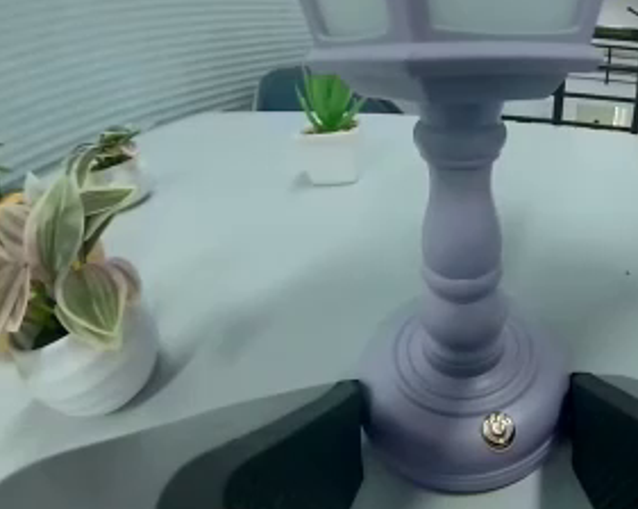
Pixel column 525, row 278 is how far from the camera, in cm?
15.1 centimetres
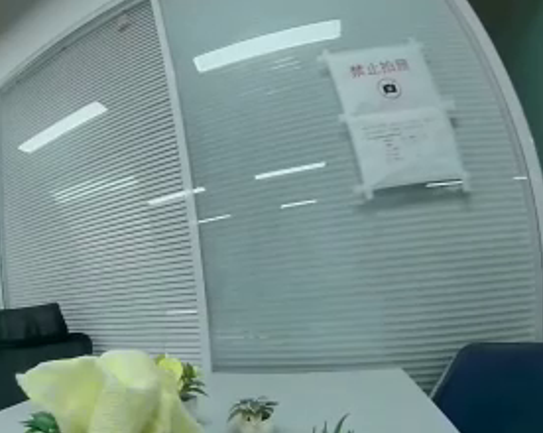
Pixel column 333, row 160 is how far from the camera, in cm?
101.5 centimetres
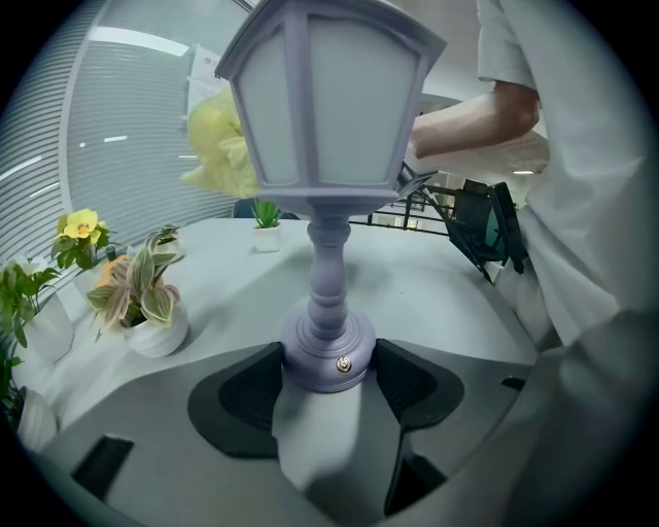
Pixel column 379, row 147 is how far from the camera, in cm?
3.8 centimetres
